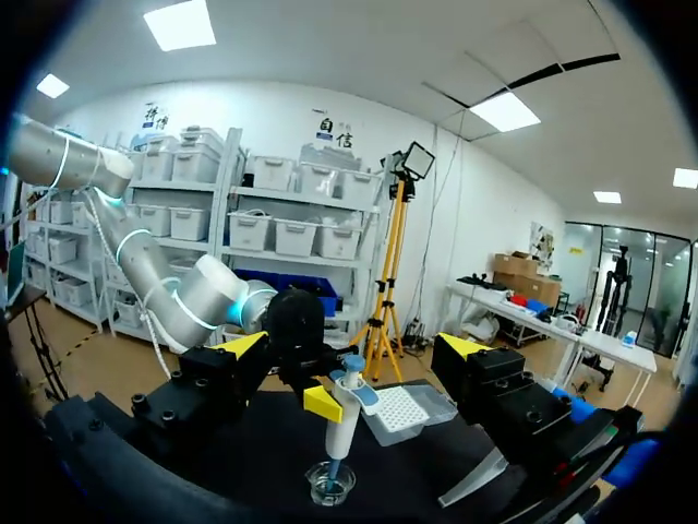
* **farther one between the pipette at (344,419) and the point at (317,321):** The point at (317,321).
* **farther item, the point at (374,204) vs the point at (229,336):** The point at (374,204).
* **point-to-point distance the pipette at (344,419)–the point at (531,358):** 10.3 ft.
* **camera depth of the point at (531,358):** 6.6 ft.
